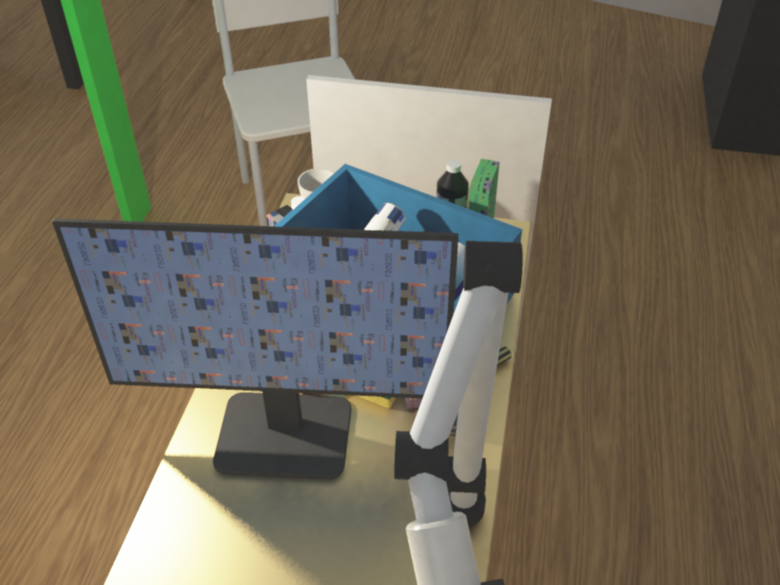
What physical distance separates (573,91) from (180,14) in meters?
2.01

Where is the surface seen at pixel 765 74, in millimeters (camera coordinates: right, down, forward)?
(1402, -814, 3216)

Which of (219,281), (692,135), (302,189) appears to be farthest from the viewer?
(692,135)

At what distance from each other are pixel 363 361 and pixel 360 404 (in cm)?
22.1

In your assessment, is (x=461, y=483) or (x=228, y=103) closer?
(x=461, y=483)

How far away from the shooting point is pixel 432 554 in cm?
91.2

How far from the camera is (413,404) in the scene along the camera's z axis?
4.958 feet

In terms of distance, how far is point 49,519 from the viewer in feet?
7.43

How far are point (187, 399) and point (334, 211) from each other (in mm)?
1041

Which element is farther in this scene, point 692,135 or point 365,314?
point 692,135

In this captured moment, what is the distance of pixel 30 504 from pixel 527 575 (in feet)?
4.31

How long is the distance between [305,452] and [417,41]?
3.08m

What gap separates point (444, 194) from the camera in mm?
1789

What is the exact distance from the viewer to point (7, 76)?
3.92 m

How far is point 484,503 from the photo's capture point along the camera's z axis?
1.34 metres

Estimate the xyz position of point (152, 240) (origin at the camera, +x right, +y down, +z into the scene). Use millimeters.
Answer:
(-325, -71, 1181)

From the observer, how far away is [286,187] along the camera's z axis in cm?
330.2

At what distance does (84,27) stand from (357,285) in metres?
1.80

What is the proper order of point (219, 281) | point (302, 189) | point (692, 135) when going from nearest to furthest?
point (219, 281) < point (302, 189) < point (692, 135)

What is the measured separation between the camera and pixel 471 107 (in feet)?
6.63

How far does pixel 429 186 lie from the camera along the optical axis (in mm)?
2202

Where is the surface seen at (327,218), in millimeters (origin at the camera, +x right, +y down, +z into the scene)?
(-128, -150, 1756)
